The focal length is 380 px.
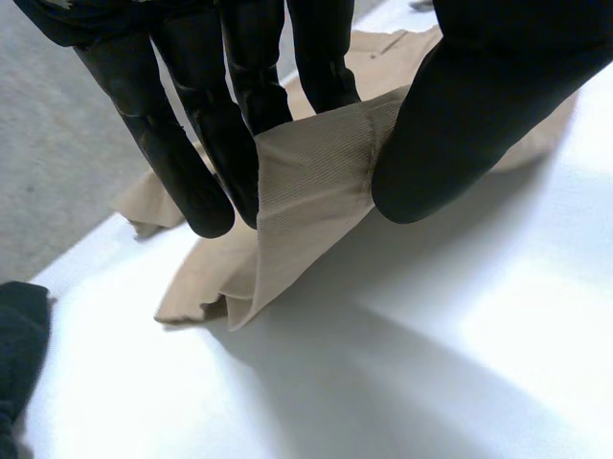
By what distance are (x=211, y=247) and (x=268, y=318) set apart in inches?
4.72

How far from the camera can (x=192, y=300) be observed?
303 mm

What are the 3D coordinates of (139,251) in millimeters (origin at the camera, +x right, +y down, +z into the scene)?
(-194, 22, 433)

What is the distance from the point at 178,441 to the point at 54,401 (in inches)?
5.53

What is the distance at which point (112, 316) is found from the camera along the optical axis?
34.8 centimetres

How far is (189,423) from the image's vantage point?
0.23 meters

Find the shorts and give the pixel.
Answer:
(316, 183)

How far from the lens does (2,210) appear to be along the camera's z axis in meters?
0.52

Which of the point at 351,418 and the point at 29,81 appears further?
the point at 29,81

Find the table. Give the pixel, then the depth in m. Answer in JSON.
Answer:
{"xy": [431, 363], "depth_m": 0.193}

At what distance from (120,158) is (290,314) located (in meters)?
0.48

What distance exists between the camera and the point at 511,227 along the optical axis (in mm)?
229

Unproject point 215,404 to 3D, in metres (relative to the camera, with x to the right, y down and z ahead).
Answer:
(-0.056, 0.104, 0.226)

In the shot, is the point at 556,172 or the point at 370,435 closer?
the point at 370,435

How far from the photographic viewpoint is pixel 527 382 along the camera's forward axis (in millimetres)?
171

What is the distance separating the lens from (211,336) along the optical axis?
270 millimetres

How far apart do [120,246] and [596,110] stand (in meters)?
0.50

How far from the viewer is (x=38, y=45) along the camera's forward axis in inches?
19.90

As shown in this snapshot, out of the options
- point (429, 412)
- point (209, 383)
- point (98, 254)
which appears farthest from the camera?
point (98, 254)
